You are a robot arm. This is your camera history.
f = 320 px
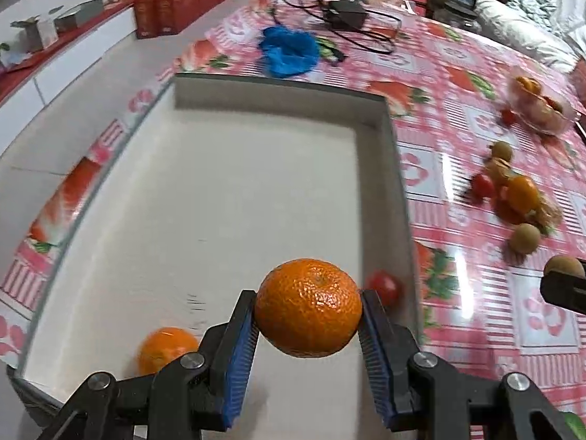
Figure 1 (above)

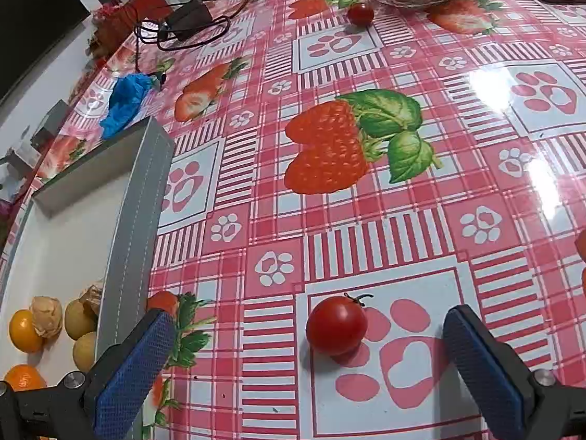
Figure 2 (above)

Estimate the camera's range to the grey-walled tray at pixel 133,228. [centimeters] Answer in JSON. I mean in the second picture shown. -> {"value_cm": 17.4}
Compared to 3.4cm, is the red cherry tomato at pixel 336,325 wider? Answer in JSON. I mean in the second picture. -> {"value": false}
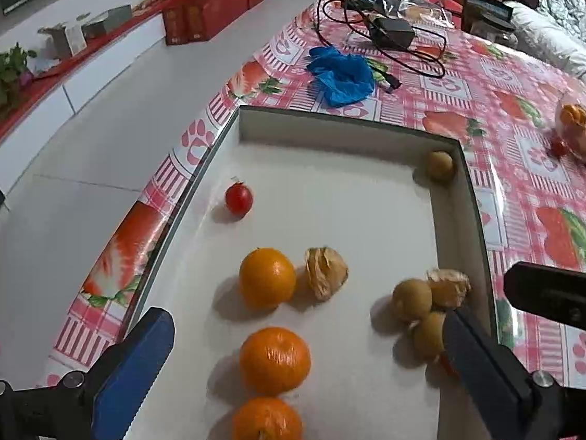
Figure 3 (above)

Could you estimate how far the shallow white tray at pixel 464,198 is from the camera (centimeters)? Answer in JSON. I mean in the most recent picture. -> {"value_cm": 23.4}
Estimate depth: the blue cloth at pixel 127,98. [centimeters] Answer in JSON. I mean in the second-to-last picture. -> {"value_cm": 33.5}
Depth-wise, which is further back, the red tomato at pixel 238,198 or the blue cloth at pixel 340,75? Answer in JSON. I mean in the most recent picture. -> {"value": "blue cloth"}
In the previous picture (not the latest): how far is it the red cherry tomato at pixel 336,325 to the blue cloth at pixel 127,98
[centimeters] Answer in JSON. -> {"value_cm": 37.7}
